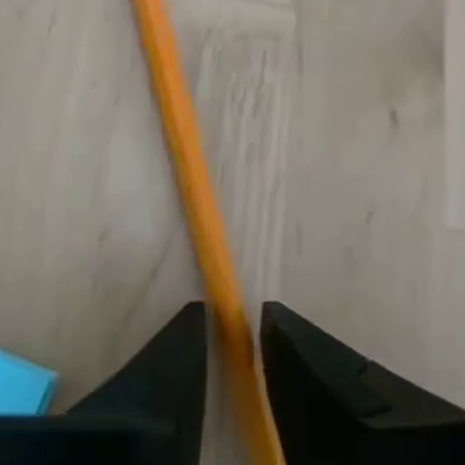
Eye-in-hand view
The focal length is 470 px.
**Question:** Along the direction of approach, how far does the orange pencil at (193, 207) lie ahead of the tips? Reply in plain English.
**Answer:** The approach depth from the fingertips to the orange pencil at (193, 207) is about 12 millimetres.

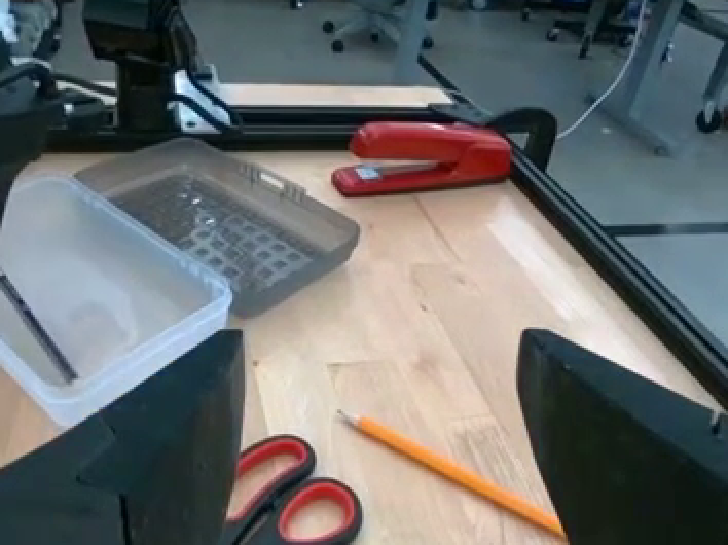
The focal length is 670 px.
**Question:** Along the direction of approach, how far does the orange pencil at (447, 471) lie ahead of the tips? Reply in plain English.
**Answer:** The approach depth from the fingertips to the orange pencil at (447, 471) is about 202 millimetres.

